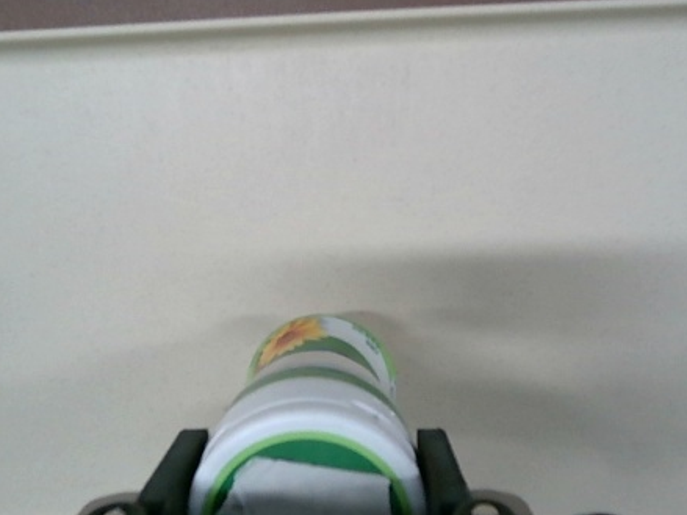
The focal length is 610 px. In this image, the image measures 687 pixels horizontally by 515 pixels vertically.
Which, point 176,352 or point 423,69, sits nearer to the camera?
point 423,69

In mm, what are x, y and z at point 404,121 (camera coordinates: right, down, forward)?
(23, -52, 230)

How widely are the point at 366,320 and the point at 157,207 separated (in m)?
0.094

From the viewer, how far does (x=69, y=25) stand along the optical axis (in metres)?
0.231

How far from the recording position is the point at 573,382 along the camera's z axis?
24.3cm

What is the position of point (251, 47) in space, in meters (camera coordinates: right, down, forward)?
(-0.035, -0.080, 0.228)

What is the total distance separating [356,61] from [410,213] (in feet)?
0.202

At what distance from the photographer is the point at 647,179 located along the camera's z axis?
23.0 cm

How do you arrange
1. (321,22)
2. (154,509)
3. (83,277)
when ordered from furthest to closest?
(83,277), (321,22), (154,509)

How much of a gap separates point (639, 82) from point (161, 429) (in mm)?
235

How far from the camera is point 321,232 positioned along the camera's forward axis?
9.36 inches

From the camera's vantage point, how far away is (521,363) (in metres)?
0.242

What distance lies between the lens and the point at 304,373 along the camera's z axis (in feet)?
0.494

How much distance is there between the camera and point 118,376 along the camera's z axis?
250mm

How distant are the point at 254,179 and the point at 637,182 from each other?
0.149 metres

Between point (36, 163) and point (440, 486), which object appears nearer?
point (440, 486)

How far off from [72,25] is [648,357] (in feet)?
0.858

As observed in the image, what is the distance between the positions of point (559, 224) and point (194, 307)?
14.8cm

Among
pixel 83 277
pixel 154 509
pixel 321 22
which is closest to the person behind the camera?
pixel 154 509

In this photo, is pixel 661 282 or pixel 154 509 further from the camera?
pixel 661 282

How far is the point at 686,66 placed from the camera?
0.731 ft

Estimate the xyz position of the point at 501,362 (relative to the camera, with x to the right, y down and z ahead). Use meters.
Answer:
(0.064, 0.042, 0.243)

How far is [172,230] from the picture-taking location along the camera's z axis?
24.0 cm
